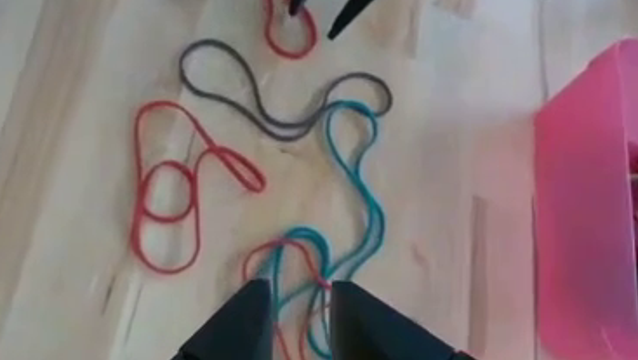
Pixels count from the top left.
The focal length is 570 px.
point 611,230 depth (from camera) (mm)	295
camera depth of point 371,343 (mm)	83
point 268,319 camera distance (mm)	86
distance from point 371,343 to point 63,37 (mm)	247
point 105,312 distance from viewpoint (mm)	231
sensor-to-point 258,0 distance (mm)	328
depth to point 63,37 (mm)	270
